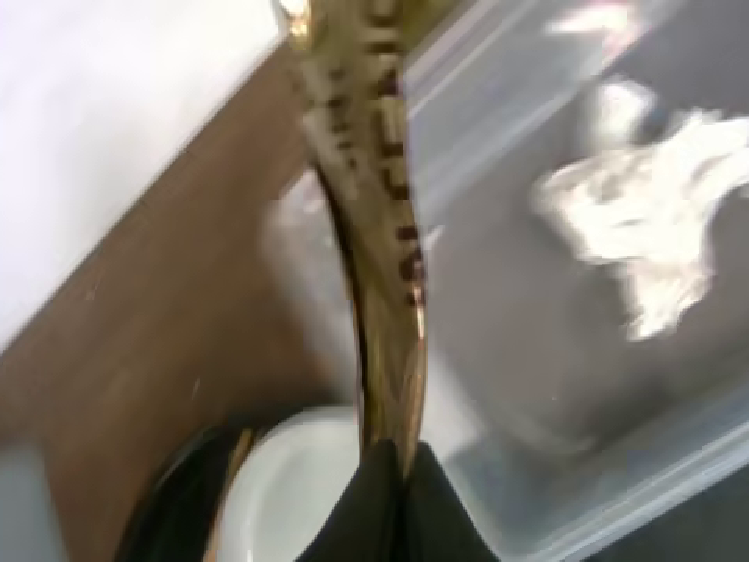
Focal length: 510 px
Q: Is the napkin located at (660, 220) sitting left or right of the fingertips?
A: Right
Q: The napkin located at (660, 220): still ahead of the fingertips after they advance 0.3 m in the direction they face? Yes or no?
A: No
